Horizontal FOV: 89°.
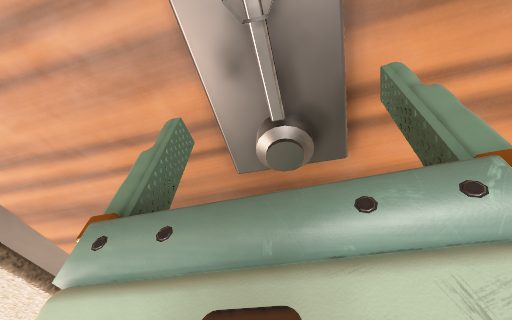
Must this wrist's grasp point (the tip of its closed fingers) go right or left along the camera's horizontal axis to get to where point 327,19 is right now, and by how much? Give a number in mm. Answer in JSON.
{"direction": "right", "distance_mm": 31}

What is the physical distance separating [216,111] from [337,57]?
0.09 metres

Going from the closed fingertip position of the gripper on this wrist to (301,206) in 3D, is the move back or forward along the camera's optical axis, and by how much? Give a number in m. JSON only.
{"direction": "back", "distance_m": 0.087}

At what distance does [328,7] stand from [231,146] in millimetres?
121

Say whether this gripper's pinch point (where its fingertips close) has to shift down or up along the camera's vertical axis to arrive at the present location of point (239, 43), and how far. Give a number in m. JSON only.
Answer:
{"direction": "up", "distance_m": 0.045}

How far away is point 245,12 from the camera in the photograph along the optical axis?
14.2 centimetres

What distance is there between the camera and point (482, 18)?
0.16 meters

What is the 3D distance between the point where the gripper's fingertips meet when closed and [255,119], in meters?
0.06

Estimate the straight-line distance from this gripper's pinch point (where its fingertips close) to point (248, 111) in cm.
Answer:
5.4

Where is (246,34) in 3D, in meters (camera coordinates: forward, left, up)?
(0.164, 0.006, 0.078)

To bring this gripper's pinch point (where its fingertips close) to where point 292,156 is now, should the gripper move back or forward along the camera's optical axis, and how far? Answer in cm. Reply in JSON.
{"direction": "forward", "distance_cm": 4.3}

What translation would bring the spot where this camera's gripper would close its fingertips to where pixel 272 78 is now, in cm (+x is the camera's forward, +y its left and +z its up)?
(1.5, 0.1, 2.2)

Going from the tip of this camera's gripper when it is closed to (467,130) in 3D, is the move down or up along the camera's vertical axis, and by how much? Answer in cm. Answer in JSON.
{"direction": "down", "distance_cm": 2.0}

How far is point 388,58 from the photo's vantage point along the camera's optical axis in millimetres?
181

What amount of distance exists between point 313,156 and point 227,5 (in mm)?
134

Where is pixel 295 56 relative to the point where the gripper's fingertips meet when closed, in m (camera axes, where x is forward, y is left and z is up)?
(0.022, -0.014, 0.038)

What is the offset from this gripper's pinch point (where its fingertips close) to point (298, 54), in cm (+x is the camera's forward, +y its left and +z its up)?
(2.1, -1.6, 3.9)

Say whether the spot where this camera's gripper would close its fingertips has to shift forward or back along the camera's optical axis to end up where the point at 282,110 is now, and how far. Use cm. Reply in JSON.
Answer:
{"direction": "forward", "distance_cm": 3.0}

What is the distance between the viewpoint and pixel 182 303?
52 millimetres

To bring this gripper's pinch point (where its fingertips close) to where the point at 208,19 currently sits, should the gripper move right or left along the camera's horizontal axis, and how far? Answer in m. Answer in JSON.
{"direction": "left", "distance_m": 0.040}
